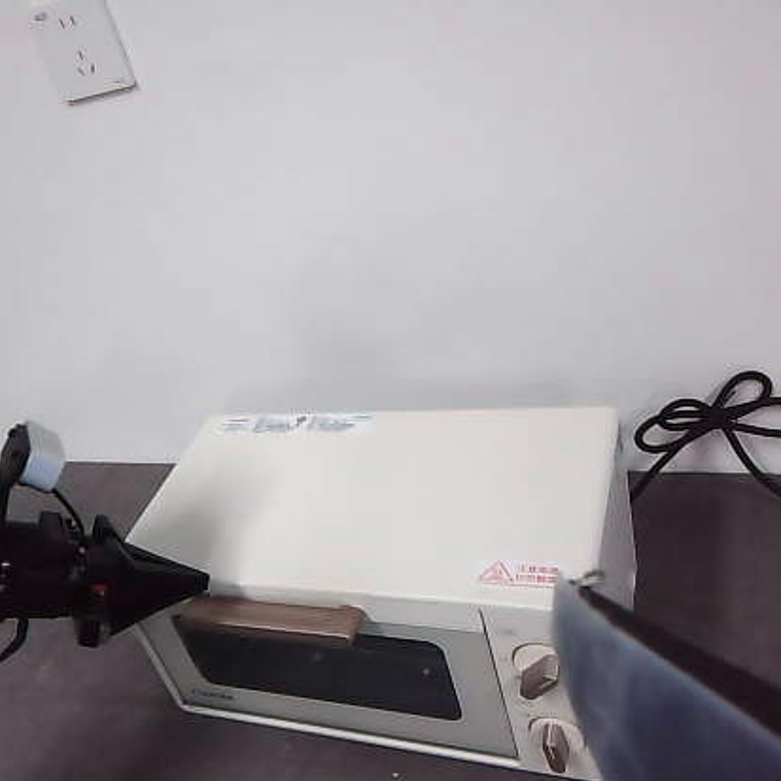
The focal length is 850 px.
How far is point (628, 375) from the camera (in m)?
0.817
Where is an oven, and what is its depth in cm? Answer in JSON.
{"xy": [409, 496], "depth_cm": 62.2}
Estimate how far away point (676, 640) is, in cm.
11.1
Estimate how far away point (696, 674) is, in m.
0.100
